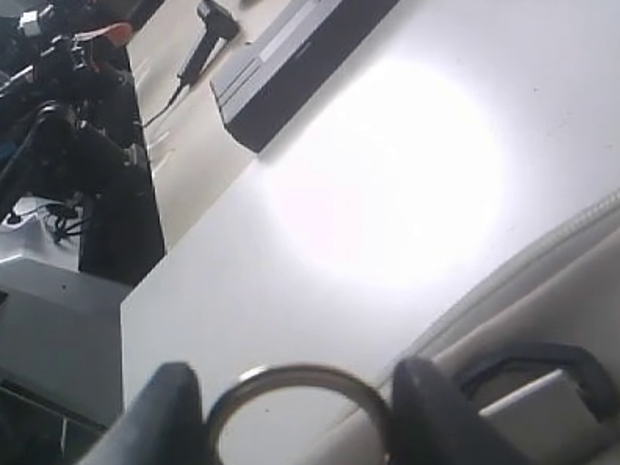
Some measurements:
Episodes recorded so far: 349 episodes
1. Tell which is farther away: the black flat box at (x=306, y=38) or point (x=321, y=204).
the black flat box at (x=306, y=38)
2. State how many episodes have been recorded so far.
So far, 349 episodes have been recorded.
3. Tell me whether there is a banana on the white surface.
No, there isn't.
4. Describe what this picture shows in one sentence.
A tilted view from above a white tabletop with a bright glare, a long dark box-shaped object near the top, dark equipment at the left, and a beige fabric item with a zipper-like edge at the lower right.
